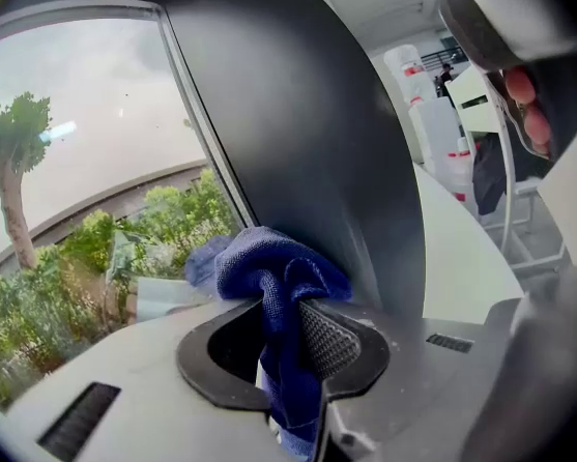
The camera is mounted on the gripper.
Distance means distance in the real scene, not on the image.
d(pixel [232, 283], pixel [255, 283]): 1.4 cm.
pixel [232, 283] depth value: 9.1 cm.
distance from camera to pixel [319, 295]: 9.6 cm.
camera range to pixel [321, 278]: 10.2 cm.
